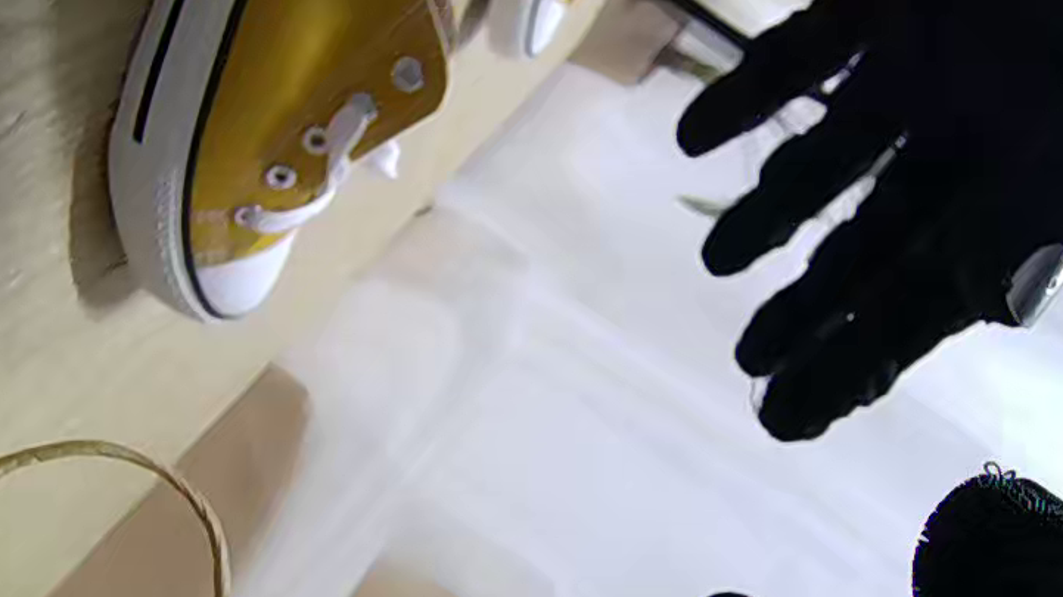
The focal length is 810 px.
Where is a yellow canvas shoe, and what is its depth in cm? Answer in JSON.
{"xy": [285, 72], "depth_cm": 24.7}
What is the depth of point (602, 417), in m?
0.70
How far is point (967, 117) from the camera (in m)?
0.20
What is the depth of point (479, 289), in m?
0.72
